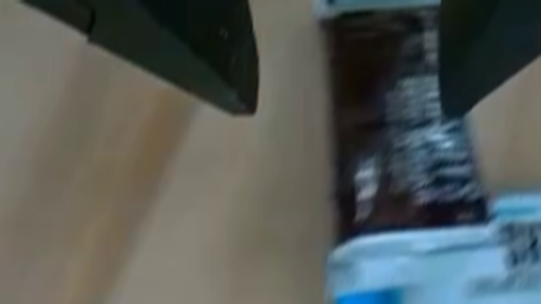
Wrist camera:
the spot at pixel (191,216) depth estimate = 140 mm
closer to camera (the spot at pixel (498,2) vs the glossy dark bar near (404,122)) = the spot at pixel (498,2)
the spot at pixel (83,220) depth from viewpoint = 144 mm
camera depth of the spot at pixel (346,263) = 121 mm
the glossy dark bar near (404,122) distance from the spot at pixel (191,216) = 49 mm
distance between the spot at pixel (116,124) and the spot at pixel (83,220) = 23 mm
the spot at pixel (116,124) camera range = 152 mm
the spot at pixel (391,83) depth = 137 mm
